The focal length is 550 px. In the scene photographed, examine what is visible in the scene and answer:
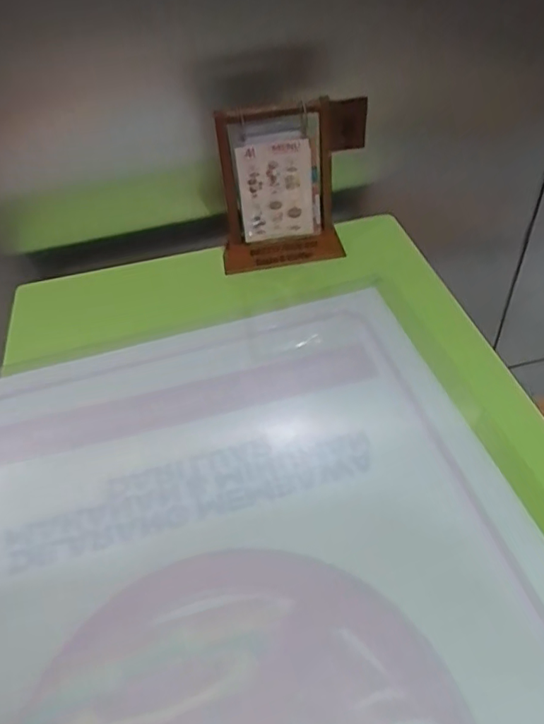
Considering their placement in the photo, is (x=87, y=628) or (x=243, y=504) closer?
(x=87, y=628)

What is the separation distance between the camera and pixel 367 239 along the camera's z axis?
81.7cm

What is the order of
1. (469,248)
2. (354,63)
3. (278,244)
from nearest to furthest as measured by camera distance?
(278,244) → (354,63) → (469,248)

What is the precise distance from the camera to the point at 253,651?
446 mm

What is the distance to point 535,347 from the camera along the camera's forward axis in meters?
1.324

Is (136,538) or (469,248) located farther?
(469,248)

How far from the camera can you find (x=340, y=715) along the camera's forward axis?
41.2 centimetres

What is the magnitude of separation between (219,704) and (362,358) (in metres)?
0.387

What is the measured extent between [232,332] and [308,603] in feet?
1.189

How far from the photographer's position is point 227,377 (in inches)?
26.42

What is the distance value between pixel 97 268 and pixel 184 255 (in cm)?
13.9

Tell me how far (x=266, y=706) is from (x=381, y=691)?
3.49 inches

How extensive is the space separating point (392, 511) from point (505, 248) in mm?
811

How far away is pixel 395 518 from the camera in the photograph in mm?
506

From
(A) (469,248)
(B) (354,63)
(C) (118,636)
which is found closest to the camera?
(C) (118,636)

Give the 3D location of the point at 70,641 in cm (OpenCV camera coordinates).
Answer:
(-17.3, 24.0, 47.1)

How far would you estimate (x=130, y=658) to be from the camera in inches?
17.85

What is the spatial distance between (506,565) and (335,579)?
147 millimetres

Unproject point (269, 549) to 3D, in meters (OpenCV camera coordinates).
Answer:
(-0.002, 0.174, 0.508)

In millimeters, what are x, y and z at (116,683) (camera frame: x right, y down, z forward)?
(-124, 257, 439)

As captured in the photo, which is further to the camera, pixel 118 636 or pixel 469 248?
pixel 469 248

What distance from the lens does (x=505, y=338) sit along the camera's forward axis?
1.299m

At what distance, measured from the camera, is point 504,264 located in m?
1.154
